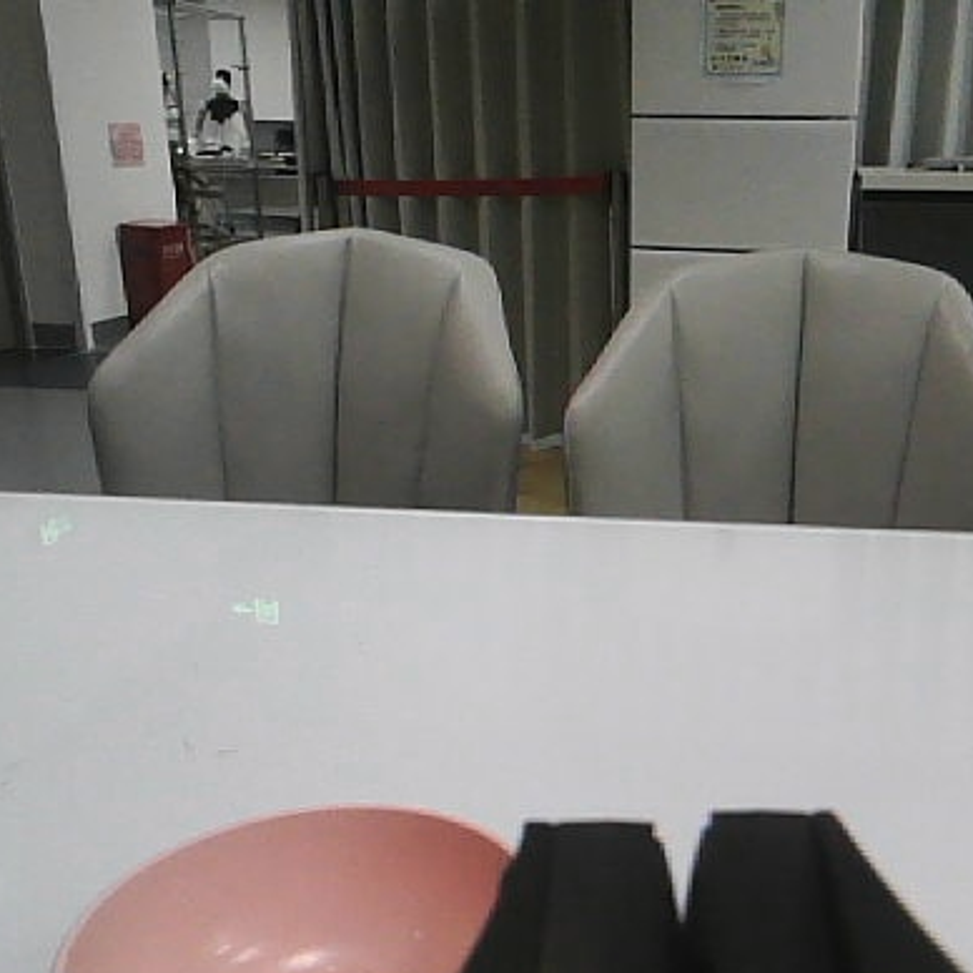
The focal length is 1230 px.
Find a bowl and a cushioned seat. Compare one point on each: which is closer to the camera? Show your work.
Bowl: at (334, 901), depth ≈ 41.4 cm
Cushioned seat: at (334, 364), depth ≈ 143.2 cm
Depths: 41.4 < 143.2
Closer: bowl
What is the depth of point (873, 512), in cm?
131.9
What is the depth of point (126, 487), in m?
1.355
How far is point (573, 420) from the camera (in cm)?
126.7
